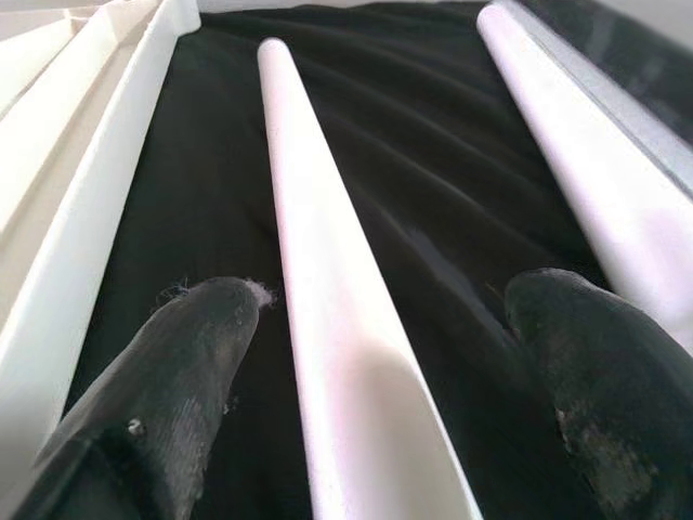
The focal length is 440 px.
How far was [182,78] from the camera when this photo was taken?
29.9 centimetres

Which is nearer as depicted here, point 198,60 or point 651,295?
point 651,295

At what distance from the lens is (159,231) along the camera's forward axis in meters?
0.192

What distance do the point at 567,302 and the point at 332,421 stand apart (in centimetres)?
6.1

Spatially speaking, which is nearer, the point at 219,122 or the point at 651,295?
the point at 651,295

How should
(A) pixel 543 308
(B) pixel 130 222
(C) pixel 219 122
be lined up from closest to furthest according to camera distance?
1. (A) pixel 543 308
2. (B) pixel 130 222
3. (C) pixel 219 122

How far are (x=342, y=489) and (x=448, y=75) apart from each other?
0.919 feet

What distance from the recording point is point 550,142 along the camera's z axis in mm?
218

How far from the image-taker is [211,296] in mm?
86

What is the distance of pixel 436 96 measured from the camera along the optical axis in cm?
28.5

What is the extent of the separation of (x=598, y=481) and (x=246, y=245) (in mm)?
155

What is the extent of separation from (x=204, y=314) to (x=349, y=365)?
0.050 m

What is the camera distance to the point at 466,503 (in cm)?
9.3

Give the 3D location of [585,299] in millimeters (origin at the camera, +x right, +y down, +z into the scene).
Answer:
(45, 9, 81)

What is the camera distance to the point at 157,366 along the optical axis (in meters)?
0.064

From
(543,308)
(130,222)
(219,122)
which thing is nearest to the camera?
(543,308)

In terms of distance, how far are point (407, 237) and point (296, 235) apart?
58mm

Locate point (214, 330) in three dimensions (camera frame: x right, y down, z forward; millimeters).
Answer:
(-23, 14, 78)

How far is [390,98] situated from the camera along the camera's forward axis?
0.933 feet

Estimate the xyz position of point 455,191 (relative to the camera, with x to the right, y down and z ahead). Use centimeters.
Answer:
(5.3, -2.9, 20.9)

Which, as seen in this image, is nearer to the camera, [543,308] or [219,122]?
[543,308]

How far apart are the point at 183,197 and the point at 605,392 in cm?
19.5

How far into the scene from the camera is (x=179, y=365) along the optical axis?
66 millimetres
